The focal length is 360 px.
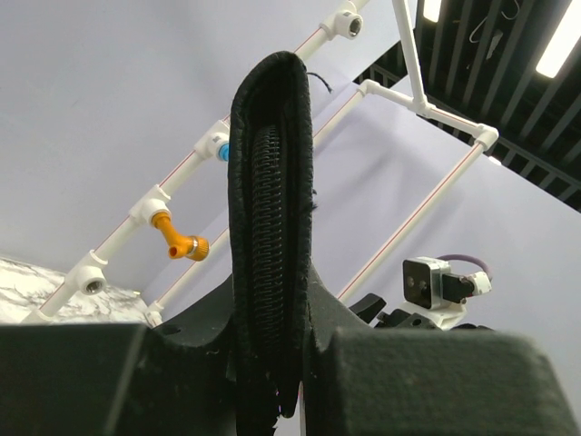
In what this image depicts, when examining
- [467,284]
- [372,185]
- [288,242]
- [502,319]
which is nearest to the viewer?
[288,242]

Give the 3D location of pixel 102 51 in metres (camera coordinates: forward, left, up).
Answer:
(0.597, 0.324, 0.290)

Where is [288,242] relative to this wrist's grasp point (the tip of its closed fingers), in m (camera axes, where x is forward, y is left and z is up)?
(-0.073, -0.005, 0.015)

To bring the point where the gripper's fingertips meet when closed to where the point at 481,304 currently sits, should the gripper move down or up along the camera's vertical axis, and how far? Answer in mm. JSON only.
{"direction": "down", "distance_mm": 170}

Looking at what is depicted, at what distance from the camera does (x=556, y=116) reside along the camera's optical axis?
2.18 metres

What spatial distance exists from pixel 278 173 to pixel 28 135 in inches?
27.63

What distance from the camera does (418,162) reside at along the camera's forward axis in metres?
0.95

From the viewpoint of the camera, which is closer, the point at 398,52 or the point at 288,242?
the point at 288,242

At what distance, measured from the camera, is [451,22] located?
2234mm

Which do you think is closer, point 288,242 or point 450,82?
point 288,242

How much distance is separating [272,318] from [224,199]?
1.01m

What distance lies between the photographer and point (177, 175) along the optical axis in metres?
0.58

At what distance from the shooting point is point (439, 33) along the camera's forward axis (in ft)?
7.52

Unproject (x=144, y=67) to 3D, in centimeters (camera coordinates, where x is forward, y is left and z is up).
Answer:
(66.4, 27.9, 29.1)

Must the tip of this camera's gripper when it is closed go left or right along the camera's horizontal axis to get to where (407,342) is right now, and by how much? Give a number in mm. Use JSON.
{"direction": "right", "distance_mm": 17}

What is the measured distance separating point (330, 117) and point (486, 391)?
3.617 feet

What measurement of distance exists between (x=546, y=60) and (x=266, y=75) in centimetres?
239.9

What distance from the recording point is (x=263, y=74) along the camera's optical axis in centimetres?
7.7

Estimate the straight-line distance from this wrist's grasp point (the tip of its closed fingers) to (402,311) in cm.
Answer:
22.1

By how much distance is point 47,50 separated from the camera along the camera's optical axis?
1.785 feet

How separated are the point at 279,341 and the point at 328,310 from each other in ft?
0.06

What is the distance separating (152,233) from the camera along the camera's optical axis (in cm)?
95.4

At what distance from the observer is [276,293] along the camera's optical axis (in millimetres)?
74

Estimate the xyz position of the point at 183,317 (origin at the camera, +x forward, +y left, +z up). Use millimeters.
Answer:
(82, 25, -22)

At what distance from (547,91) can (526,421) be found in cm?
260.9

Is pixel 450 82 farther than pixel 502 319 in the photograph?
Yes

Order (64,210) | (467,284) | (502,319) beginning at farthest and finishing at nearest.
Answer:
(502,319), (64,210), (467,284)
